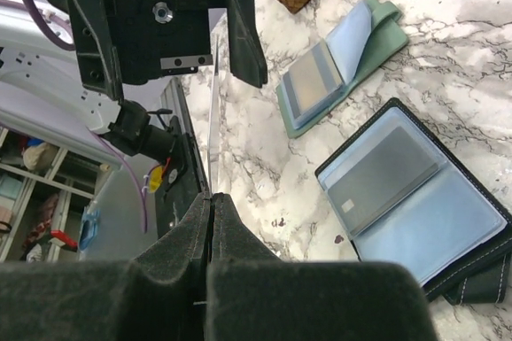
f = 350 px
Is the green wallet at (386, 40) or the card holder at (383, 239) the nearer one?
=> The card holder.
Figure out the length of the grey credit card at (397, 166).
=> Approximately 0.085 metres.
How far does the camera sit from the grey credit card at (397, 166)?
=> Approximately 0.273 metres.
